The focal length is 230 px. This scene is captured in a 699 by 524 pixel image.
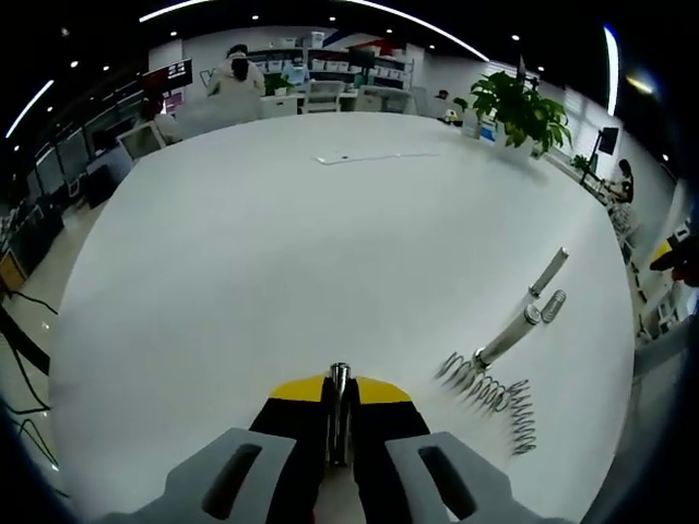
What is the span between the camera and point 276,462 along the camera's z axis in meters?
0.045

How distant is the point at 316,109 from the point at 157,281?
2.943m

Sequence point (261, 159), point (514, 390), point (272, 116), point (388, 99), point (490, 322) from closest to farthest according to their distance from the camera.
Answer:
point (514, 390), point (490, 322), point (261, 159), point (388, 99), point (272, 116)

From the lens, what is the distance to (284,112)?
214.9cm

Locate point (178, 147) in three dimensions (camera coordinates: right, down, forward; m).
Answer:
(-0.533, -0.401, 0.519)

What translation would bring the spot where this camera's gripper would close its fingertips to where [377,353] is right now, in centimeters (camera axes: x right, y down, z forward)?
(1.7, -0.8, 2.3)

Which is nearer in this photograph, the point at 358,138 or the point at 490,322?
the point at 490,322

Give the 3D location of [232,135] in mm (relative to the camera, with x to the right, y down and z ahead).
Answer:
(-330, -403, 535)

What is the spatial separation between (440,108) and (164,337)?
2026 mm

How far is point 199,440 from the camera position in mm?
88

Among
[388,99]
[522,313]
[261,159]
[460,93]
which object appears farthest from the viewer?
[460,93]

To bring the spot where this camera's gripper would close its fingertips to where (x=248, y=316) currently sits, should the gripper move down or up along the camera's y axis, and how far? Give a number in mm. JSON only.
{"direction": "up", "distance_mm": 28}

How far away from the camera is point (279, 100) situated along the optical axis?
2.029 m

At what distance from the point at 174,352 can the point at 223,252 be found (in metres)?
0.102

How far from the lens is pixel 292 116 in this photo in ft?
2.423

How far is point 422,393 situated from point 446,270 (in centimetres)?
11.3

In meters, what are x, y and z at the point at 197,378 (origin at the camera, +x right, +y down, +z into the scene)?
(-0.094, 0.068, 0.115)

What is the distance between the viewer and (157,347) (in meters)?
0.123

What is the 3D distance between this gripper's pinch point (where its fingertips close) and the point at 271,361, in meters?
0.051

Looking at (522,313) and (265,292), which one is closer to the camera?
(522,313)

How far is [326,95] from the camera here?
224.6 cm

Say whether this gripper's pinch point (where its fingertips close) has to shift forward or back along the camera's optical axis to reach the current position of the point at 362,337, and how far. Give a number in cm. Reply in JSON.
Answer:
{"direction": "forward", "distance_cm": 3.0}

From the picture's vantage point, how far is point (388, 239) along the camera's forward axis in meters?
0.217

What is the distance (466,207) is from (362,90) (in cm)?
156.6

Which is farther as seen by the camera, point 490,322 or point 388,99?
point 388,99

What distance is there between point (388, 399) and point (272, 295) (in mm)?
114

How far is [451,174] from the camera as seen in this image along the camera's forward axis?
0.368 meters
